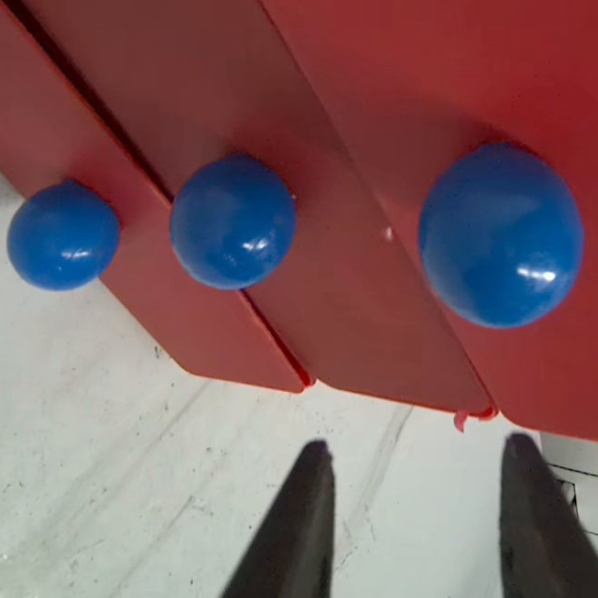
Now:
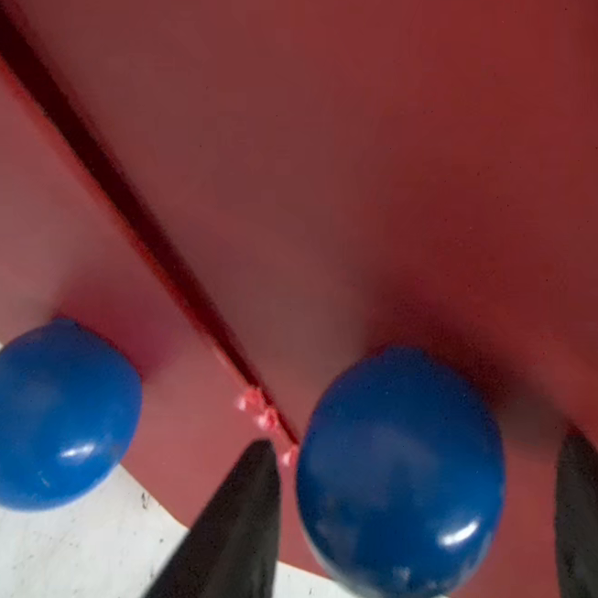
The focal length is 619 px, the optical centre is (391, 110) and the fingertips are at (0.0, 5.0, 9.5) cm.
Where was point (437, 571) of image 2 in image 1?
[247, 263]
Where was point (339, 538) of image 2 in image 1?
[187, 248]
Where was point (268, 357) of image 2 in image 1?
[176, 181]
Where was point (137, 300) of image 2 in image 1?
[110, 163]
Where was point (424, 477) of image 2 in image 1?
[234, 212]
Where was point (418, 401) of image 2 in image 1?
[230, 173]
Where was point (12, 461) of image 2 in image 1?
[37, 259]
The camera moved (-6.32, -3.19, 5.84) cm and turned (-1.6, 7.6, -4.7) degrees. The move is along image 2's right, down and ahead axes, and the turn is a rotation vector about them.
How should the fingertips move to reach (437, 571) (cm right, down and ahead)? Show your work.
Same point in image 1: (247, 263)
Lens distortion: small
With the camera's turn undone = (247, 263) rotated by (1.6, -7.6, 4.7) degrees = (146, 235)
Disparity in y = 235 − 571 = -336 px
Pixels from centre = 235 − 110 = 125 px
Depth = (focal length × move down − pixels from centre × move ahead) / disparity = (619 × (-3.19) − 125 × 5.84) / (-336) = (-1974.61 − 730) / (-336) = -2704.61 / (-336) = 8.0 cm
Right of the camera ≈ 0.6 cm
Down from the camera ≈ 5.6 cm
Offset = (right, down, depth) − fingertips = (0.6, 5.6, 8.0) − (0.0, 5.0, 9.5) = (0.6, 0.6, -1.5) cm
Between the fingers? yes
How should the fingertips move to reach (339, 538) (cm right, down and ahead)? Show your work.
Same point in image 1: (187, 248)
Lens distortion: small
With the camera's turn undone = (187, 248) rotated by (1.6, -7.6, 4.7) degrees = (82, 216)
Disparity in y = 216 − 538 = -322 px
Pixels from centre = 216 − 110 = 106 px
Depth = (focal length × move down − pixels from centre × move ahead) / disparity = (619 × (-3.19) − 106 × 5.84) / (-322) = (-1974.61 − 619.04) / (-322) = -2593.65 / (-322) = 8.1 cm
Right of the camera ≈ -0.7 cm
Down from the camera ≈ 5.2 cm
Offset = (right, down, depth) − fingertips = (-0.7, 5.2, 8.1) − (0.0, 5.0, 9.5) = (-0.7, 0.2, -1.4) cm
Between the fingers? yes
